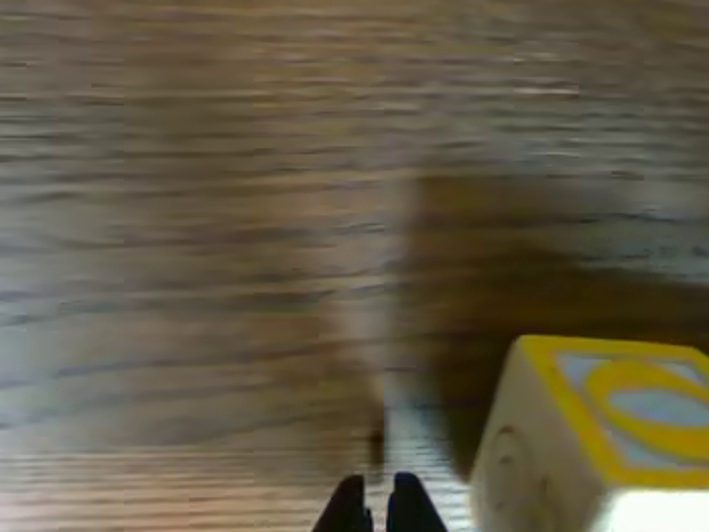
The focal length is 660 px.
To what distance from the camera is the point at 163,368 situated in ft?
0.292

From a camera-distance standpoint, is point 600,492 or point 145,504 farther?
point 145,504

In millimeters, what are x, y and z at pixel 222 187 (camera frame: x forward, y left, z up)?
(79, 15, 9)

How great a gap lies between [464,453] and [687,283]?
0.137 feet

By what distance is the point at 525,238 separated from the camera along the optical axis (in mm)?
86

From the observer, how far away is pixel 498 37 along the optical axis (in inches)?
2.95

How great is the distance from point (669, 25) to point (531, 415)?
50 mm

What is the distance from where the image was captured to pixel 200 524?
102mm

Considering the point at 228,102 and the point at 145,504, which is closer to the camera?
the point at 228,102

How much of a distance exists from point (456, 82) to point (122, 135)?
0.126ft

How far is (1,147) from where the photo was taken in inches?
2.93

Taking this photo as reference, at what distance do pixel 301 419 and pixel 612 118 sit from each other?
5.8 cm

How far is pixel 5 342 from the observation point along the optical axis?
8.5 cm

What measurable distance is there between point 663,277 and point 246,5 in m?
0.066

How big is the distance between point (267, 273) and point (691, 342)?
0.064 meters

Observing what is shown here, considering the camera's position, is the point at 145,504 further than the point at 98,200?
Yes

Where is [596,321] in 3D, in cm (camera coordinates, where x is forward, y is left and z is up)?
(9.4, -3.5, -0.8)

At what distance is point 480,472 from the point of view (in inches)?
3.78

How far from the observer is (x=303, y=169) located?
3.14 inches

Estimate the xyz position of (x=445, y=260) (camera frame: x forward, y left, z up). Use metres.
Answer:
(0.087, -0.012, 0.001)

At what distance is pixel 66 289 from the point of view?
8.2cm
